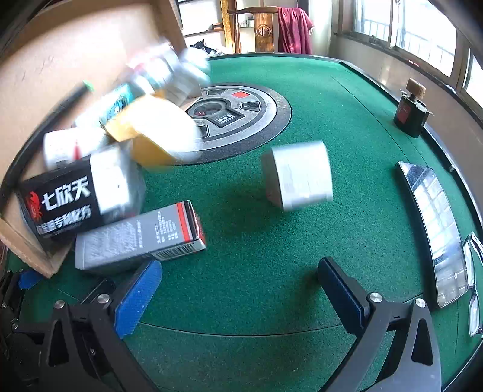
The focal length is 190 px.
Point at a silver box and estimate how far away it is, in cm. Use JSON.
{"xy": [297, 175], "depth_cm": 10.6}
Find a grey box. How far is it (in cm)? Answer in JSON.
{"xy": [139, 238], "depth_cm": 10.4}
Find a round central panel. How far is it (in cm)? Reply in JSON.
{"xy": [241, 121], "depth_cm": 21.5}
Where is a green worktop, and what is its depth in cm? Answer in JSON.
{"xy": [272, 256], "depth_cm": 12.0}
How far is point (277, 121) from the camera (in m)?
0.210
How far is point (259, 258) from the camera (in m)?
0.120
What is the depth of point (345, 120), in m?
0.209
